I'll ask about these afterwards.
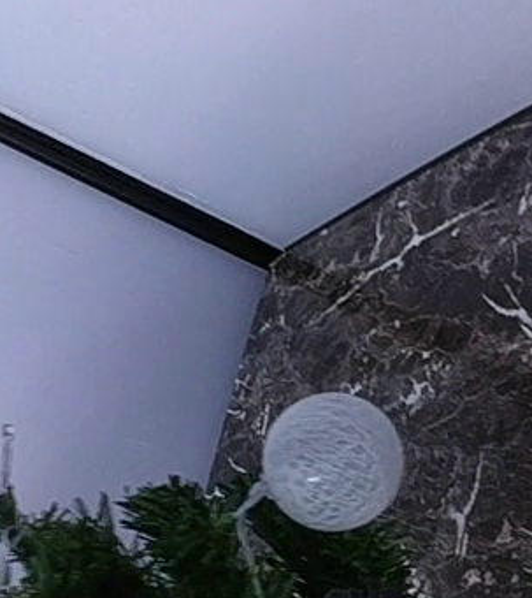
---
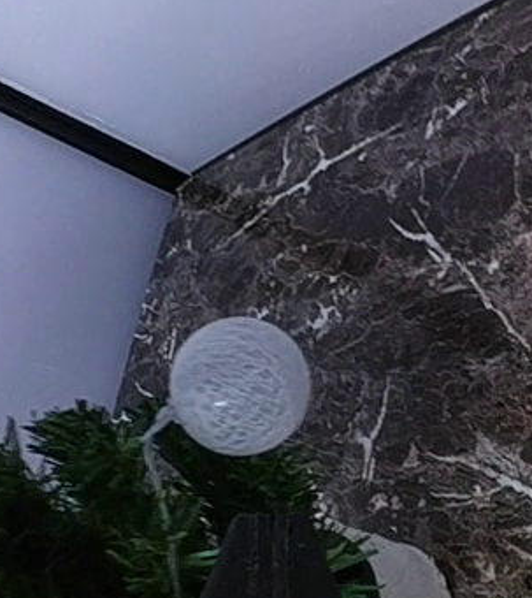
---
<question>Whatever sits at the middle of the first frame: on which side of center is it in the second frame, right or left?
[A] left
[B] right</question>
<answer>A</answer>
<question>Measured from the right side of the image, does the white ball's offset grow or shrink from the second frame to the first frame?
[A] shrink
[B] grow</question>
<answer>A</answer>
